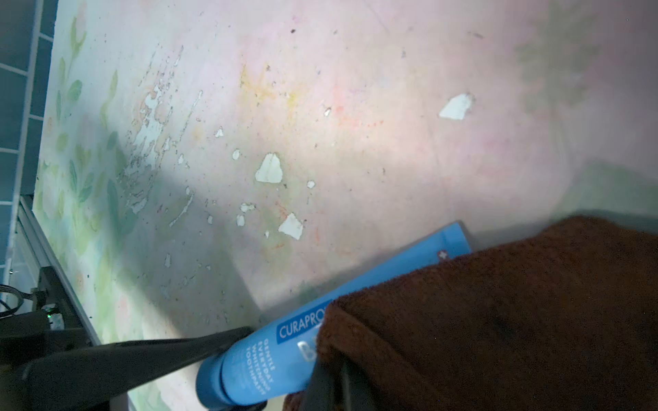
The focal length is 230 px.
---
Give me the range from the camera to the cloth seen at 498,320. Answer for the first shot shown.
7.5 centimeters
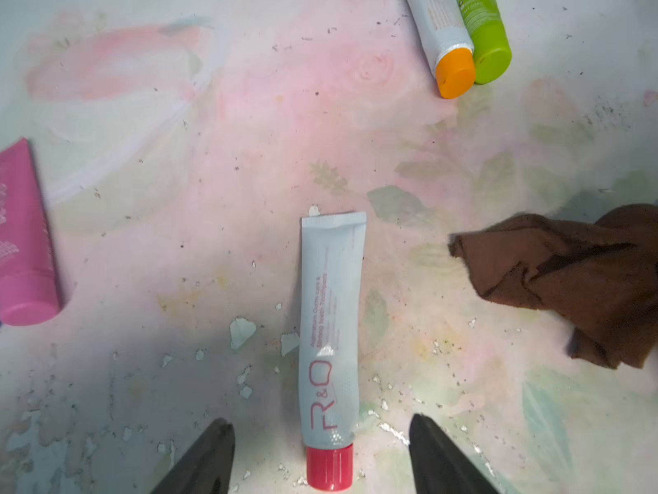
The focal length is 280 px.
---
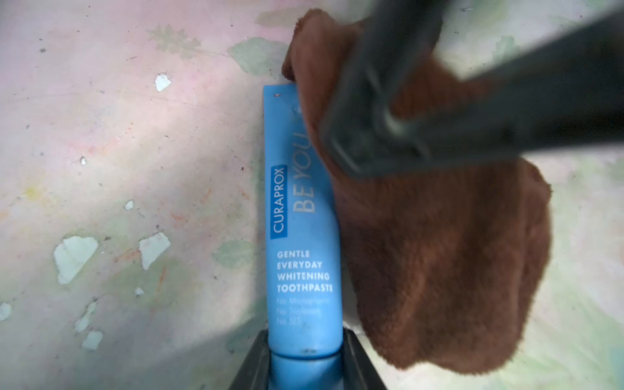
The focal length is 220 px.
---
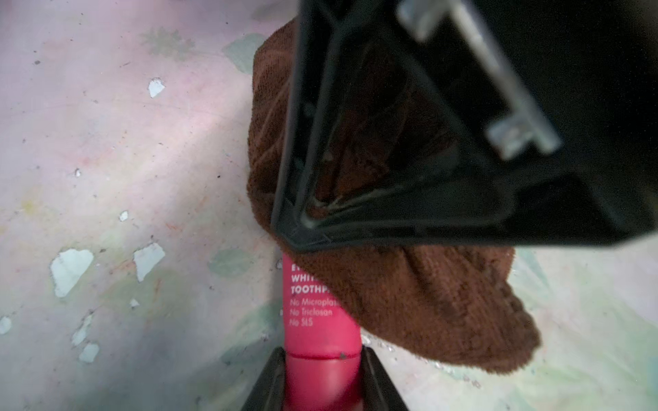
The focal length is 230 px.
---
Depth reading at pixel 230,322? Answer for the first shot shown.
15.5 centimeters
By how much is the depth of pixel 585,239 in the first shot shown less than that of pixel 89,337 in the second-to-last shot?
2.2 centimeters
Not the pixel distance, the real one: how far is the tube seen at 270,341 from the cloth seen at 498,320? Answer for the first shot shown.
9.2 centimeters
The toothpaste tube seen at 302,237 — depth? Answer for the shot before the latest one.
8.5 centimeters
